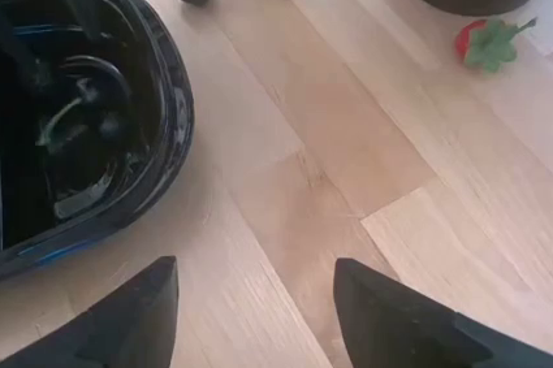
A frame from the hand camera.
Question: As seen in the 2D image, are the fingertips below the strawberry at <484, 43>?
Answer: Yes

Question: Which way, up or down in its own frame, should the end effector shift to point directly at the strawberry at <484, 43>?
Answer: Up

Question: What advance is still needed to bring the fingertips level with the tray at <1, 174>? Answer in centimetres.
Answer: 9 centimetres

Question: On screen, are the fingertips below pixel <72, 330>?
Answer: No

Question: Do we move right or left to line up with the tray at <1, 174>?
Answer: Left

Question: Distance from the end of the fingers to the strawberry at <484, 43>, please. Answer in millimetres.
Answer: 202 millimetres

